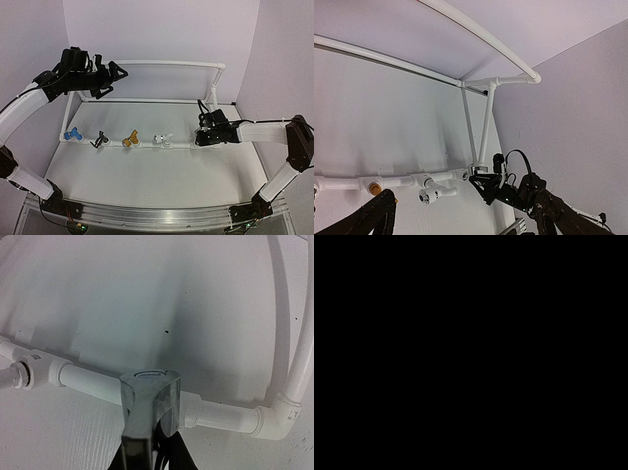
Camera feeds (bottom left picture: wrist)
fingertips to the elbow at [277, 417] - 0.12 m
